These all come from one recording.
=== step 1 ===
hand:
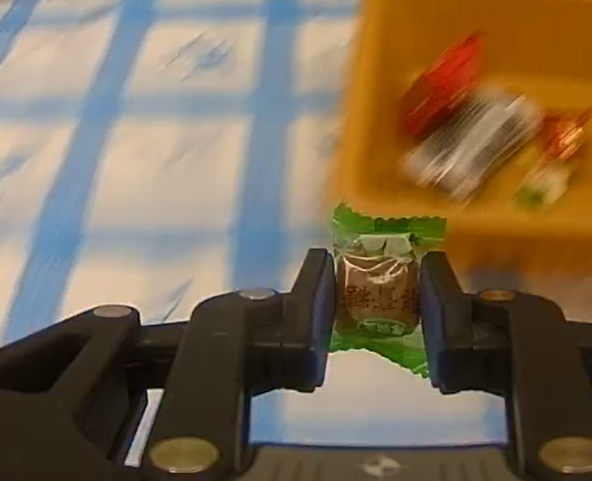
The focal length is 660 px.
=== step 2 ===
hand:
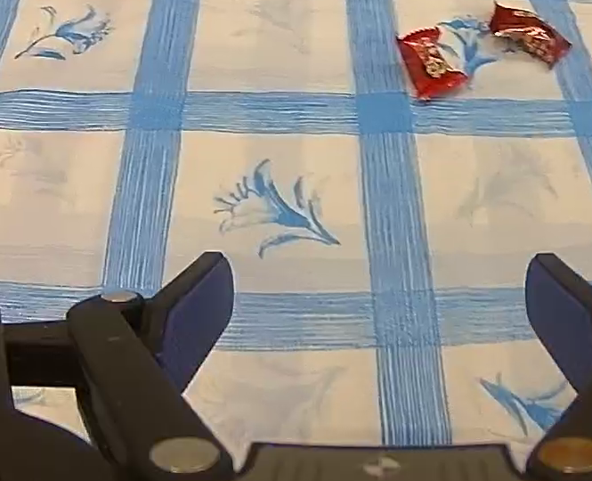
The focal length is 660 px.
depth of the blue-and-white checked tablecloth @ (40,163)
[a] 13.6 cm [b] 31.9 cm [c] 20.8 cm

b

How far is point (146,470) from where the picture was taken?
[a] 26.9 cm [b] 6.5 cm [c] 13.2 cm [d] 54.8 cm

b

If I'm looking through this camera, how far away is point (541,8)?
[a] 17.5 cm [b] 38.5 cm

b

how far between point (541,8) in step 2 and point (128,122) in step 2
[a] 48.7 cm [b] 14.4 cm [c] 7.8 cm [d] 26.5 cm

d

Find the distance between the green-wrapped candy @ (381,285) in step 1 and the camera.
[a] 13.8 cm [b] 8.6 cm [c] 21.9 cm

a

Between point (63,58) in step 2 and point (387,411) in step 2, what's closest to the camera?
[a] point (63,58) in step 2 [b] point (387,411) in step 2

b

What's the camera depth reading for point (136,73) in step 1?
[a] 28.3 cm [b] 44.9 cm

b

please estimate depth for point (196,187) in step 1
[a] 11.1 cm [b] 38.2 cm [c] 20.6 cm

b

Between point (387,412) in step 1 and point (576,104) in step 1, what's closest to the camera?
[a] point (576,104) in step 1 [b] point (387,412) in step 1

b

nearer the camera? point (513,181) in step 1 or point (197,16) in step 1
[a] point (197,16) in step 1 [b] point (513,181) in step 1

b

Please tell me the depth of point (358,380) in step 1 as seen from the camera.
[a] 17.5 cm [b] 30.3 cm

b

